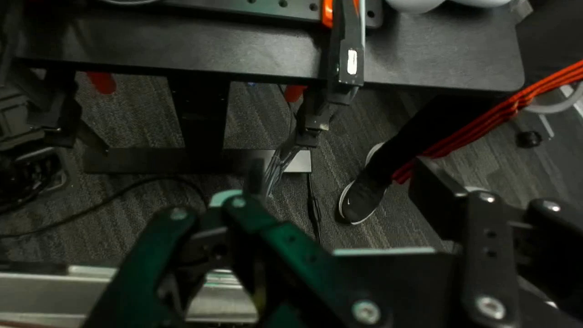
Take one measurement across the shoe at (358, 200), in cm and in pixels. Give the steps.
Physical span ~ 18.4 cm
Endpoints: (344, 220), (374, 179)
Span in pixels = sqrt((374 - 344)**2 + (220 - 179)**2) = 51 px
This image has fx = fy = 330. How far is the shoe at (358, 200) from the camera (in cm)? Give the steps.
Depth = focal length * physical span / span in pixels = 330 * 18.4 / 51 = 119.1 cm
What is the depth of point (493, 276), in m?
0.075
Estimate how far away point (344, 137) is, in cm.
131.2
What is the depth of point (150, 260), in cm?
8.7
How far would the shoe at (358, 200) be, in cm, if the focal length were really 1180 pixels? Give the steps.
Depth = focal length * physical span / span in pixels = 1180 * 18.4 / 51 = 425.7 cm
